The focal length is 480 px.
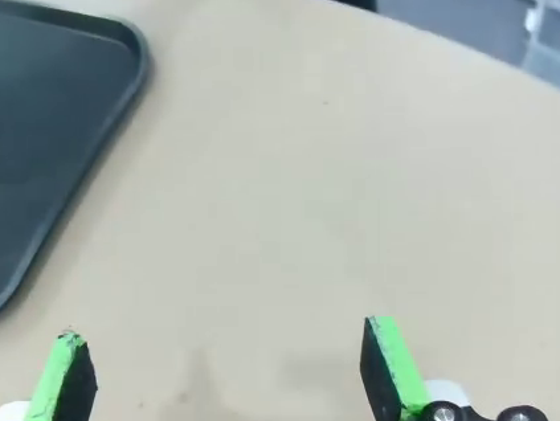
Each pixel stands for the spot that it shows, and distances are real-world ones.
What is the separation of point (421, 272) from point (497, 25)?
1500 mm

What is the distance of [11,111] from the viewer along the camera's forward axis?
12.99 inches

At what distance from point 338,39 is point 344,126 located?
76mm

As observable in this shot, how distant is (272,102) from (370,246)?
117 mm

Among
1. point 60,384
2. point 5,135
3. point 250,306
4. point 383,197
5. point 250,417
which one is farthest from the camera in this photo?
point 5,135

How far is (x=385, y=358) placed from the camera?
11.2 centimetres

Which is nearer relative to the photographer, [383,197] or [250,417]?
[250,417]

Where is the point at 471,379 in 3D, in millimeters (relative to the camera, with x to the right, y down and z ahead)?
(111, 94, 247)

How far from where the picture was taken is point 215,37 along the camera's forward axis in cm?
34.4

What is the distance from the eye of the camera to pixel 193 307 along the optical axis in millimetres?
271

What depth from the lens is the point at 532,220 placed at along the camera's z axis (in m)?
0.28

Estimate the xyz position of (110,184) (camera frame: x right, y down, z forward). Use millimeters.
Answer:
(-111, -18, 303)

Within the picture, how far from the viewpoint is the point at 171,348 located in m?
0.26

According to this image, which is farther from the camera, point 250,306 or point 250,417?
point 250,306

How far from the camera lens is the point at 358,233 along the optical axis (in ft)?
0.93

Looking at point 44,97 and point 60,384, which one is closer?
point 60,384

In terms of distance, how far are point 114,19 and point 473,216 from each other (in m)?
0.30

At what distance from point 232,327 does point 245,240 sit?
0.05 metres

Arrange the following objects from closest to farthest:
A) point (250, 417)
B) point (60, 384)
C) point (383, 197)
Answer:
1. point (60, 384)
2. point (250, 417)
3. point (383, 197)

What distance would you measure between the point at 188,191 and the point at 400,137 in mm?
141

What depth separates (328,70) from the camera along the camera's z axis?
326mm

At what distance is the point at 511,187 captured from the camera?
28.8 centimetres

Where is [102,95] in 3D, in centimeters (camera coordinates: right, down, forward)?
(-12.8, -8.5, 32.7)
